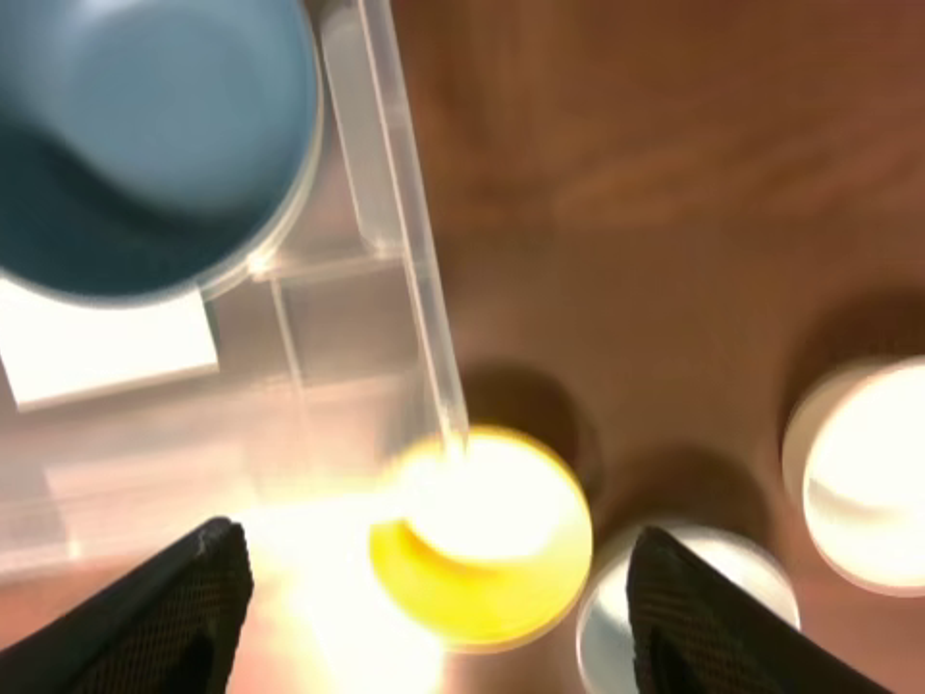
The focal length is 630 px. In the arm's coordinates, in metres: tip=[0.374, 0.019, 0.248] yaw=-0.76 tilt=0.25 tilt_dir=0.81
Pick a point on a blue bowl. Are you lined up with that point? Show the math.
Blue bowl: at (103, 118)
Going straight down, the gripper lands at: (432, 326)
Error right in the picture ≈ -0.159 m
Error up in the picture ≈ 0.104 m
Picture right, in the arm's axes = (cos(yaw), sin(yaw)) = (cos(-0.76), sin(-0.76)) = (0.725, -0.689)
Picture up, in the arm's axes = (-sin(yaw), cos(yaw)) = (0.689, 0.725)
Move = error right × picture right + error up × picture up = -0.159 × (0.725, -0.689) + 0.104 × (0.689, 0.725) = (-0.044, 0.185) m
Goal = tip + move = (0.374, 0.019) + (-0.044, 0.185) = (0.330, 0.204) m
Length of the move = √((-0.044)² + 0.185²) = 0.190 m
Lined up (within 0.02 m)? 0.190 ≥ 0.02, so no
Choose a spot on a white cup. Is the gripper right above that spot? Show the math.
White cup: at (912, 444)
Going straight down, the gripper lands at: (432, 326)
Error right in the picture ≈ 0.274 m
Error up in the picture ≈ -0.065 m
Picture right, in the arm's axes = (cos(yaw), sin(yaw)) = (cos(-0.76), sin(-0.76)) = (0.725, -0.689)
Picture up, in the arm's axes = (-sin(yaw), cos(yaw)) = (0.689, 0.725)
Move = error right × picture right + error up × picture up = 0.274 × (0.725, -0.689) + (-0.065) × (0.689, 0.725) = (0.154, -0.236) m
Goal = tip + move = (0.374, 0.019) + (0.154, -0.236) = (0.528, -0.217) m
Length of the move = √(0.154² + (-0.236)²) = 0.282 m
Lined up (within 0.02 m)? 0.282 ≥ 0.02, so no
